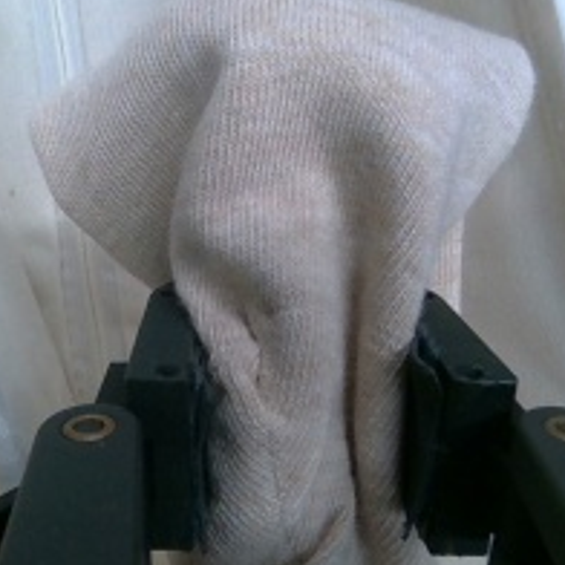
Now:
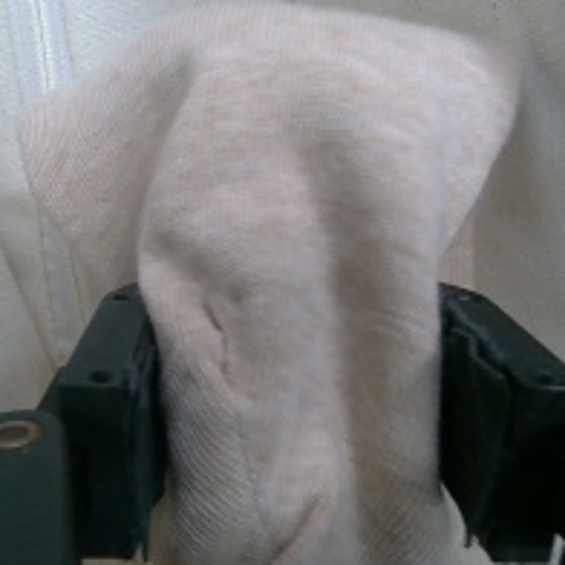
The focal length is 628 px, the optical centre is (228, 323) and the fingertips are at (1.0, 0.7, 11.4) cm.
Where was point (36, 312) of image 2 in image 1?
[56, 336]
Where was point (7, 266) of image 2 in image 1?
[32, 293]
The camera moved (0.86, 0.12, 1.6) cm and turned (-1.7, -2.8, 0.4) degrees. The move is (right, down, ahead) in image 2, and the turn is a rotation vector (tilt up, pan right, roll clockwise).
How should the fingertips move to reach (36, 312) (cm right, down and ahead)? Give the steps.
Same point in image 1: (56, 336)
Lens distortion: small
With the camera's turn undone = (56, 336) rotated by (1.7, 2.8, -0.4) degrees = (89, 318)
Disparity in x = 89 − 36 = 53 px
Pixels from centre = 89 − 228 = -139 px
Depth = (focal length × move right − pixels from centre × move ahead) ÷ disparity = (628 × 0.86 − (-139) × 1.6) ÷ 53 = (540.08 − (-222.4)) ÷ 53 = 762.48 ÷ 53 = 14.4 cm
Right of the camera = (x − centre x) × depth ÷ focal length = (36 − 228) × 14.4 ÷ 628 = -4.4 cm
Down from the camera = (y − centre y) × depth ÷ focal length = (312 − 323) × 14.4 ÷ 628 = -0.3 cm
From the fingertips = (right, down, depth) − fingertips = (-4.4, -0.3, 14.4) − (1.0, 0.7, 11.4) = (-5.4, -1.0, 3.0) cm
Between the fingers? no
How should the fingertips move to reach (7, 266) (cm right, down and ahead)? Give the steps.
Same point in image 1: (32, 293)
Lens distortion: small
With the camera's turn undone = (32, 293) rotated by (1.7, 2.8, -0.4) degrees = (65, 276)
Disparity in x = 65 − 7 = 58 px
Pixels from centre = 65 − 228 = -163 px
Depth = (focal length × move right − pixels from centre × move ahead) ÷ disparity = (628 × 0.86 − (-163) × 1.6) ÷ 58 = (540.08 − (-260.8)) ÷ 58 = 800.88 ÷ 58 = 13.8 cm
Right of the camera = (x − centre x) × depth ÷ focal length = (7 − 228) × 13.8 ÷ 628 = -4.9 cm
Down from the camera = (y − centre y) × depth ÷ focal length = (266 − 323) × 13.8 ÷ 628 = -1.3 cm
From the fingertips = (right, down, depth) − fingertips = (-4.9, -1.3, 13.8) − (1.0, 0.7, 11.4) = (-5.9, -2.0, 2.4) cm
Between the fingers? no
